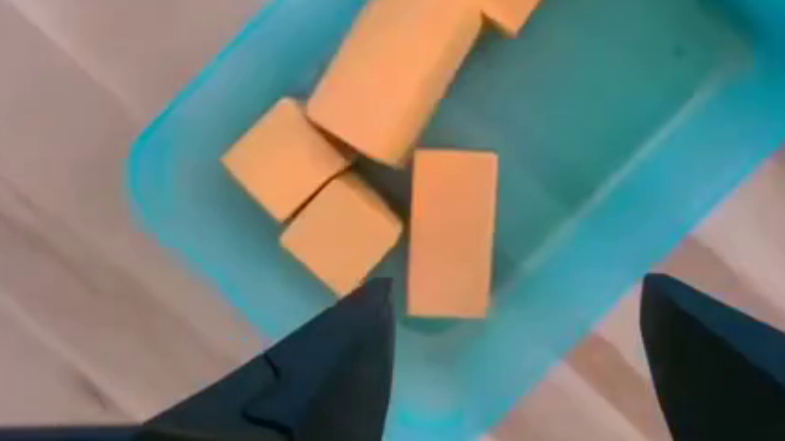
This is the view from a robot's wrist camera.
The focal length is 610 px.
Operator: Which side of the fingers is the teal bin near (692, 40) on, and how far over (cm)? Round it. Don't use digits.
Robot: Seven centimetres to the right.
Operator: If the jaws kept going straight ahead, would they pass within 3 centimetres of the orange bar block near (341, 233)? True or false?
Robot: False.
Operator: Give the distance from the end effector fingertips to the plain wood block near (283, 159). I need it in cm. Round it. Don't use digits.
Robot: Twelve centimetres.
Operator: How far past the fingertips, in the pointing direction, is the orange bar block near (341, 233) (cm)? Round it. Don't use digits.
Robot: Nine centimetres.
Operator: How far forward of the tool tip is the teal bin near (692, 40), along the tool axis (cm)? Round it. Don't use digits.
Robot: Fourteen centimetres.
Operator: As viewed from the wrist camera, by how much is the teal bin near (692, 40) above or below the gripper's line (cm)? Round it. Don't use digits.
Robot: Three centimetres up.
